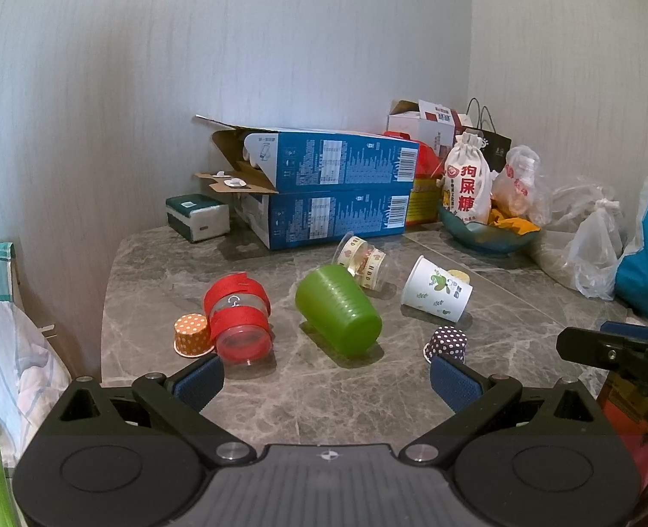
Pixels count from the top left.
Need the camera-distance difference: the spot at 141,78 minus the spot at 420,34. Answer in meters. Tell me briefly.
-0.285m, approximately.
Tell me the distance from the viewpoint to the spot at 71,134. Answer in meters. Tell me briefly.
0.456m from the camera.
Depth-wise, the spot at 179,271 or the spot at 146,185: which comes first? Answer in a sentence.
It looks like the spot at 179,271 is nearer.
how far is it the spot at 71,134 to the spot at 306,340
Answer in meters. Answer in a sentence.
My estimate is 0.613m.
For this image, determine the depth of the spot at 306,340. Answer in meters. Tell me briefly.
0.343m, roughly.
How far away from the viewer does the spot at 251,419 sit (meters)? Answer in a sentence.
It's 0.241m away.
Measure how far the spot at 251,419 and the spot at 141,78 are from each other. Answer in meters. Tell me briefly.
~0.650m
